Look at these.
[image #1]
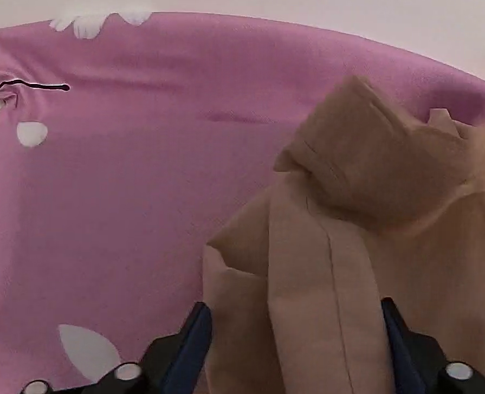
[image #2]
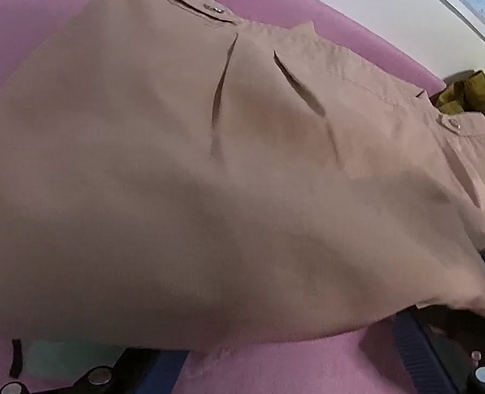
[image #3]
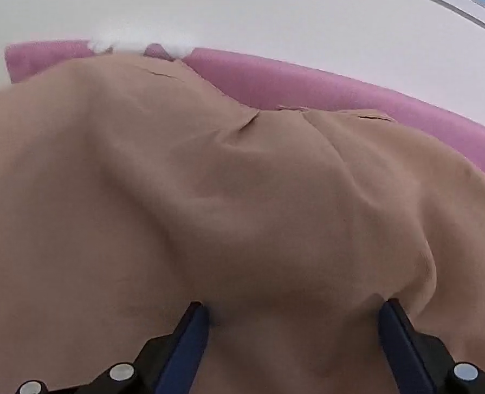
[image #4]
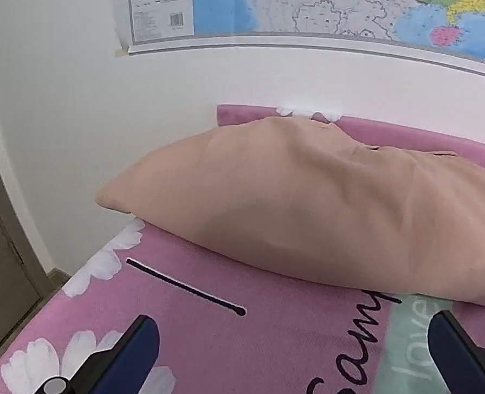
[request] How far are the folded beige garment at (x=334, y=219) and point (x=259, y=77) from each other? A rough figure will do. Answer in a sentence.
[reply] The distance separating the folded beige garment at (x=334, y=219) and point (x=259, y=77) is roughly 30 cm.
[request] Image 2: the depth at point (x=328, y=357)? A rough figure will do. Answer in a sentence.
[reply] Point (x=328, y=357) has a depth from the camera of 13 cm.
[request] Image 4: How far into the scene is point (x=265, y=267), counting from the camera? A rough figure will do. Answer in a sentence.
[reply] The depth at point (x=265, y=267) is 23 cm.
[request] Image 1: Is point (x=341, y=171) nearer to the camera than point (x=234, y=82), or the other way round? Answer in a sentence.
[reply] Looking at point (x=234, y=82) and point (x=341, y=171), what sits nearer the lens is point (x=341, y=171).
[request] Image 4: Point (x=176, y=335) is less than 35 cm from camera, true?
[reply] Yes.
